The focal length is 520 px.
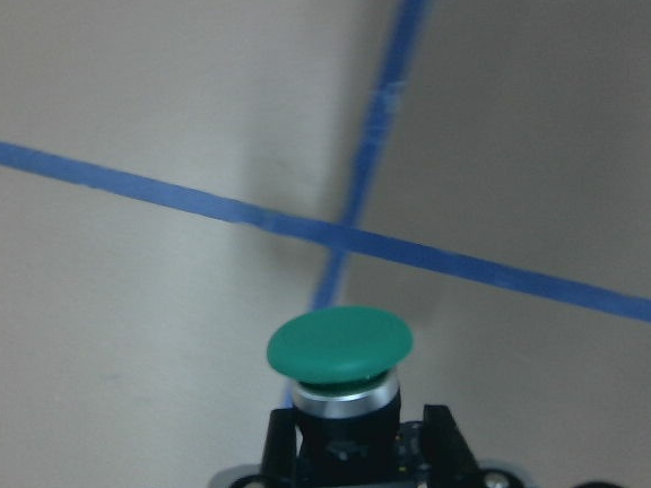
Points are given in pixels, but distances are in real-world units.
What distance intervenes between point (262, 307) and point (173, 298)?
0.133 feet

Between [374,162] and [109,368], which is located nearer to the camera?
[374,162]

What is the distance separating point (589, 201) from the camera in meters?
0.216

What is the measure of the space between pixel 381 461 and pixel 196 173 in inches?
5.45

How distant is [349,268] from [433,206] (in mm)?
44

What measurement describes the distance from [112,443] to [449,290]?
0.177 m

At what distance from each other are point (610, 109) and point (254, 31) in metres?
0.142

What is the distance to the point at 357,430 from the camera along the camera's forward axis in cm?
13.7

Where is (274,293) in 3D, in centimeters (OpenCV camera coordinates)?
(-2.3, 2.2, 23.1)

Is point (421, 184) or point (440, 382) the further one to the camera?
point (440, 382)

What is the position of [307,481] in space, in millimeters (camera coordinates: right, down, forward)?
(-5, 62, 136)

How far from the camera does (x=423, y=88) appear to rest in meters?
0.208

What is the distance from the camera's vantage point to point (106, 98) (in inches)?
8.44

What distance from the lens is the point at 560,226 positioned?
219mm

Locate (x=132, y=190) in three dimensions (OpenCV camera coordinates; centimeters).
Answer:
(-8.2, -2.3, 22.3)

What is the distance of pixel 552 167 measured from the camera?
213 mm

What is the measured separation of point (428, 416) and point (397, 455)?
0.015 m

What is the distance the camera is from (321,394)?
0.141 metres

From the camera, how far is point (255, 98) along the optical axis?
0.212 metres

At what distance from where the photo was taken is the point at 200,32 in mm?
207

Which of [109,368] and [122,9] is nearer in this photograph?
[122,9]
